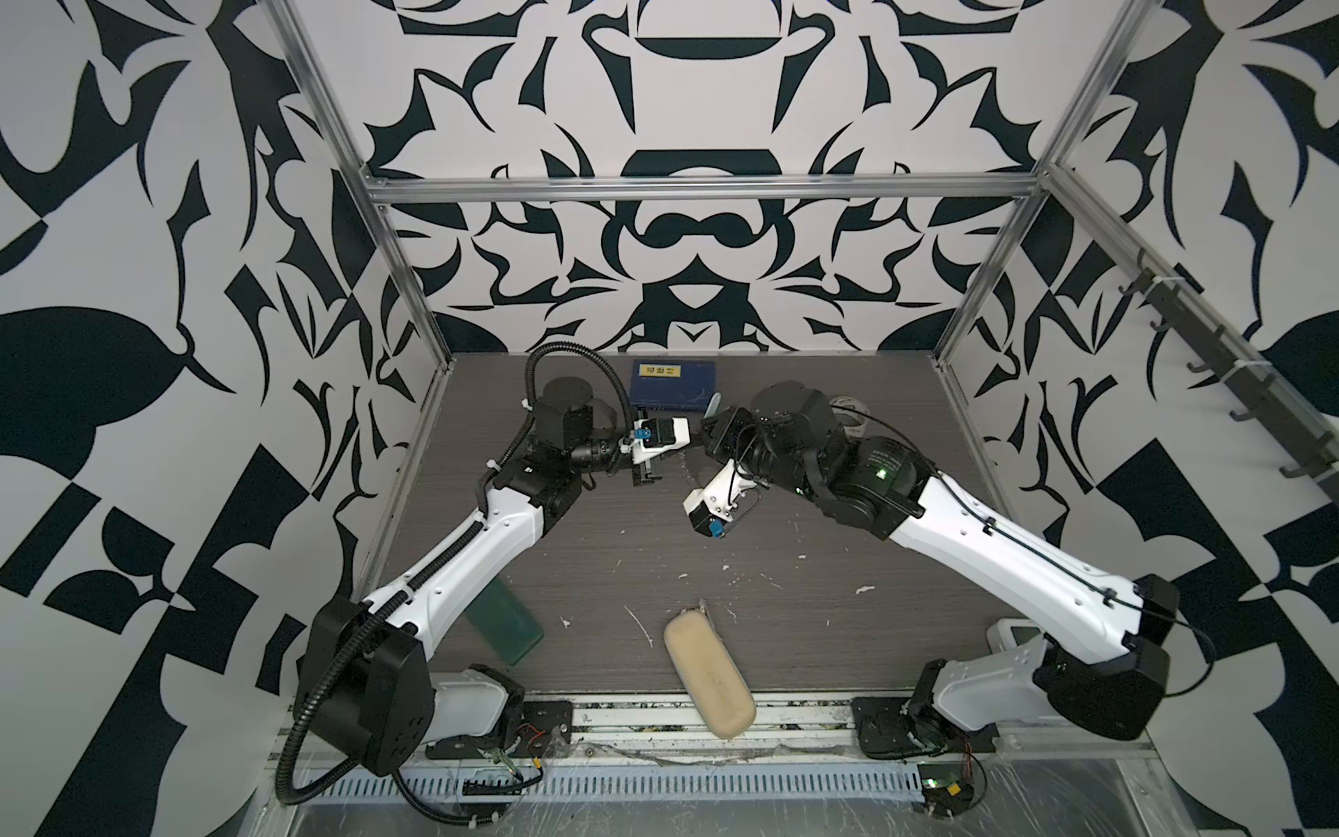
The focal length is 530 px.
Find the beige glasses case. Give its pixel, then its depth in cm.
(709, 673), 76.6 cm
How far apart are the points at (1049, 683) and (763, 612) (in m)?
0.447
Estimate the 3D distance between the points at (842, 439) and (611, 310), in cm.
77.4
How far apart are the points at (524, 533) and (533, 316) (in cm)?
74.1
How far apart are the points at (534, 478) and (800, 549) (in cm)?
54.6
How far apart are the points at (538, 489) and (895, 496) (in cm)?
36.1
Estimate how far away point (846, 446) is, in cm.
51.5
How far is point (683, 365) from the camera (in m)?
1.196
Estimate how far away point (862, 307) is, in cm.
118.0
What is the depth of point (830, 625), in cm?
85.1
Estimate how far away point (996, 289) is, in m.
1.097
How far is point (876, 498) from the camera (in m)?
0.453
